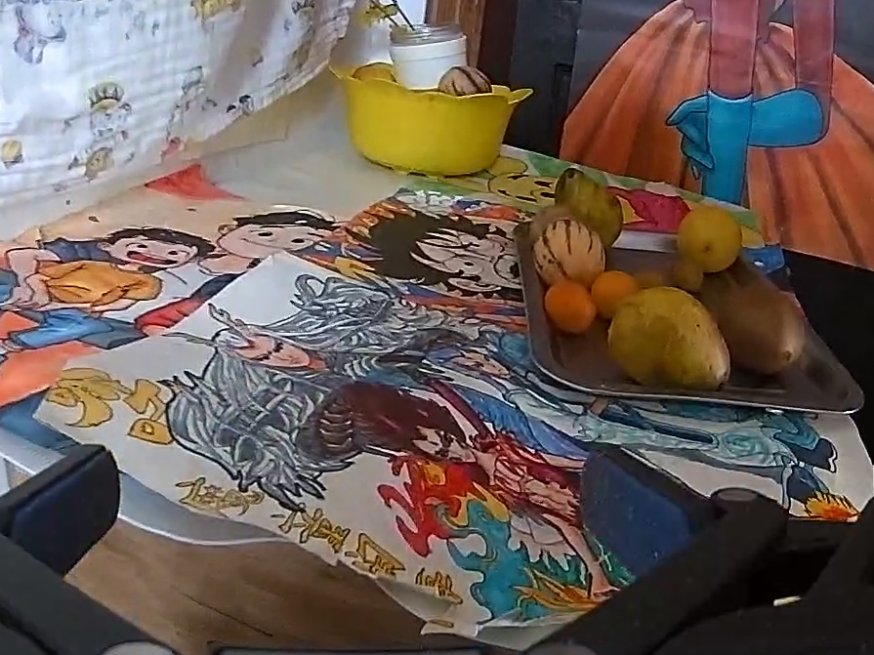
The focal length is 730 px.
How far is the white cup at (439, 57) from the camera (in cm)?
75.9
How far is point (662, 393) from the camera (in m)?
0.335
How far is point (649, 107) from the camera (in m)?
1.010
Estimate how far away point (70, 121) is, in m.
0.408
